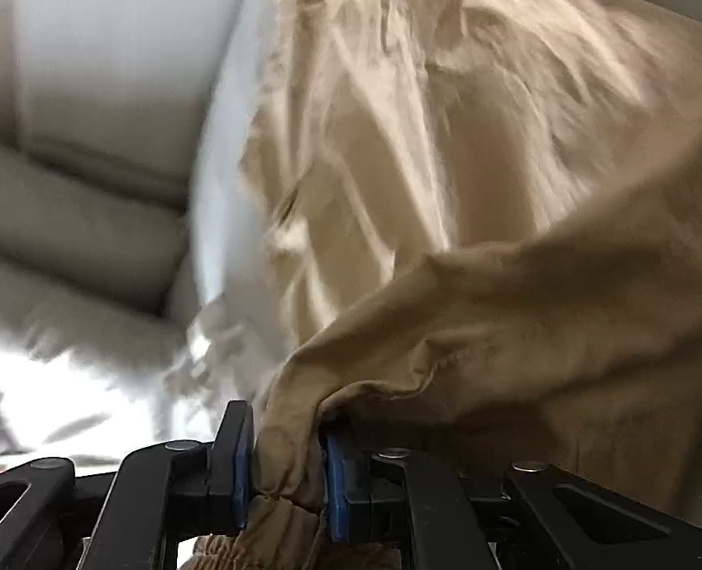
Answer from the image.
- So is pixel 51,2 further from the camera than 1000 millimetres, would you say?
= no
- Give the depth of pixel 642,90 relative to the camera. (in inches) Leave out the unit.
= 4.8
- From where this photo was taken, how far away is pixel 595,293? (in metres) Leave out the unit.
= 0.114
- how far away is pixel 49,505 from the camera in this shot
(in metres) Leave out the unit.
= 0.073
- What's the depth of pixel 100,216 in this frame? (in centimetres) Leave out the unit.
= 77.7
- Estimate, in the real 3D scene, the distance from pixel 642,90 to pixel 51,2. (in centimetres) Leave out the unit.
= 61.4
